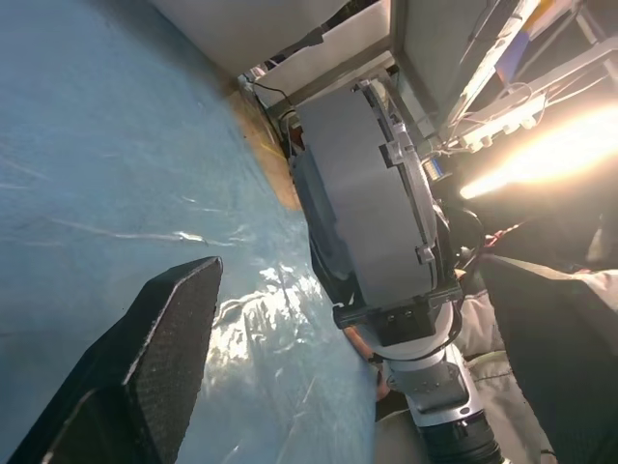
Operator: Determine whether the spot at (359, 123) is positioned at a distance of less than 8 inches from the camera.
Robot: yes
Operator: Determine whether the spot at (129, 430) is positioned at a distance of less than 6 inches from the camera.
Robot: yes
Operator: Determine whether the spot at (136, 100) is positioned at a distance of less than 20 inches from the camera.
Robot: yes
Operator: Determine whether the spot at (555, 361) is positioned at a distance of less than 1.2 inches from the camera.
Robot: no
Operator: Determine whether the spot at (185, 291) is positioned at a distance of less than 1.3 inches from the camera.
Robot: no
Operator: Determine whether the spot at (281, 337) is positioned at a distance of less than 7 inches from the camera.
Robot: no
